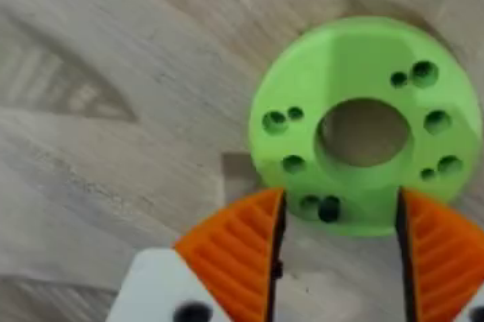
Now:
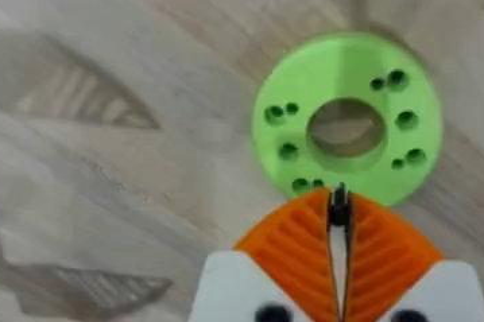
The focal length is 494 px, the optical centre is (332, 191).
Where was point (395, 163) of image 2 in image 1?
[424, 173]
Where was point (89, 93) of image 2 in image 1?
[52, 76]
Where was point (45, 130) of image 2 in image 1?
[0, 119]
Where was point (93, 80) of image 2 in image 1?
[56, 60]
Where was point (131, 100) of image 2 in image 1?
[102, 86]
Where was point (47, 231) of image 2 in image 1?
[9, 238]
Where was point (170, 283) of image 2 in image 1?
hidden
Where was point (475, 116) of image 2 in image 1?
out of view
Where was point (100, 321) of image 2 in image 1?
out of view
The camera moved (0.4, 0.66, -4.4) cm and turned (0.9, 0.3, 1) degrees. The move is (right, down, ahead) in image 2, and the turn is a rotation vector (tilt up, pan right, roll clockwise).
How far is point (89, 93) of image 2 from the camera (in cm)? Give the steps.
Match in image 1: (52, 76)
Lens distortion: small
With the camera's turn undone = (52, 76) rotated by (-0.9, -0.3, -1) degrees = (48, 89)
Shift in x = 48 - 89 = -41 px
Pixels from centre = 48 - 332 = -284 px
Depth = (focal length · move right - pixels from centre · move ahead) / shift = (494 · 0.4 - (-284) · (-4.4)) / (-41) = (197.6 - 1249.6) / (-41) = -1052 / (-41) = 25.7 cm
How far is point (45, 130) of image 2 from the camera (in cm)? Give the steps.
Match in image 1: (0, 119)
Lens distortion: small
With the camera's turn undone = (0, 119) rotated by (-0.9, -0.3, -1) degrees = (-4, 132)
Shift in x = -4 - 45 = -49 px
Pixels from centre = -4 - 332 = -336 px
Depth = (focal length · move right - pixels from centre · move ahead) / shift = (494 · 0.4 - (-336) · (-4.4)) / (-49) = (197.6 - 1478.4) / (-49) = -1280.8 / (-49) = 26.1 cm
